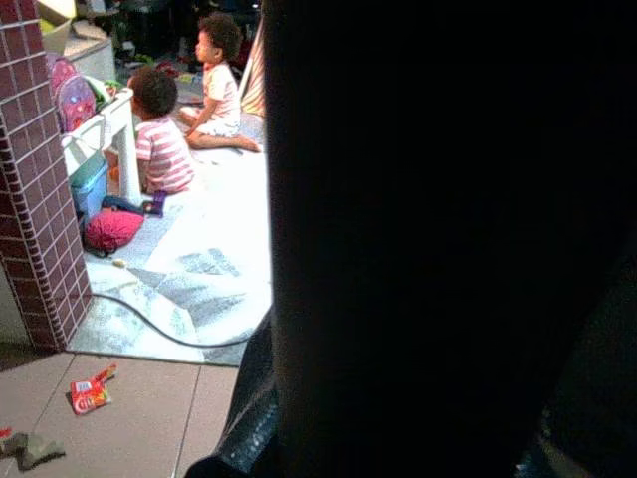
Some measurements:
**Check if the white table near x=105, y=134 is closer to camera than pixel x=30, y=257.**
nope

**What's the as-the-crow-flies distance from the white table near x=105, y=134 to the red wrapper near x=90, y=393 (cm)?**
About 66.6 cm, straight-line.

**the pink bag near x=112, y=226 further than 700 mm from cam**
yep

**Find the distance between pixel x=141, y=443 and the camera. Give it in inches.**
Roughly 32.6 in.

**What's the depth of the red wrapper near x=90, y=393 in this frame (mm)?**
It's roughly 884 mm from the lens.

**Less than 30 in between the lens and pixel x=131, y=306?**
nope

